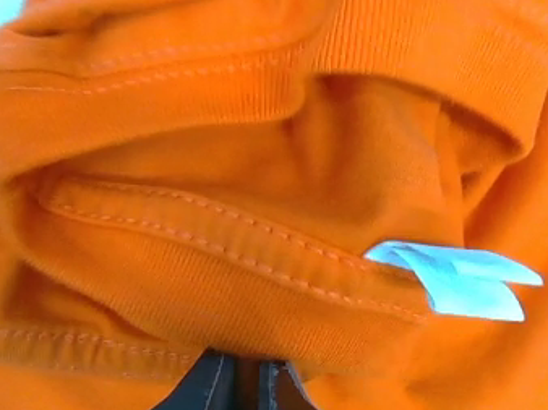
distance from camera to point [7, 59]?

Somewhere near 5.2 inches.

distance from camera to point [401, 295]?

Somewhere near 5.2 inches.

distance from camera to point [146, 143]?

Somewhere near 5.4 inches.

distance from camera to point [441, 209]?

Somewhere near 5.5 inches.

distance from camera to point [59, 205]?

Somewhere near 5.3 inches.

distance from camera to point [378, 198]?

Somewhere near 5.3 inches.

